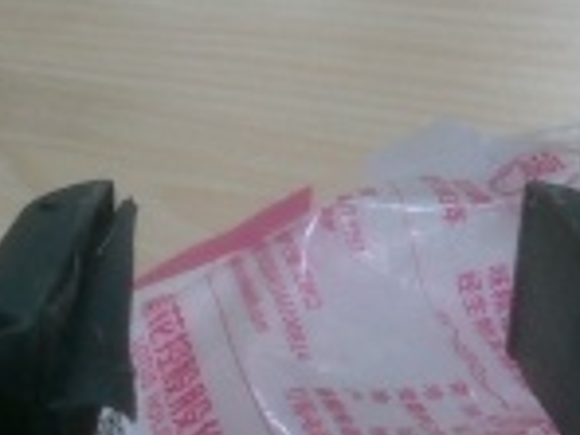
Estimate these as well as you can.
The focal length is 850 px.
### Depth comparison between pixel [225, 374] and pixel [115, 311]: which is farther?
pixel [225, 374]

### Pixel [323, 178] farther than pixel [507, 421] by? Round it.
14 centimetres

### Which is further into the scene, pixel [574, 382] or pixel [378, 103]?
pixel [378, 103]

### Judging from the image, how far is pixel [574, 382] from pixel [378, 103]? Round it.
21 centimetres

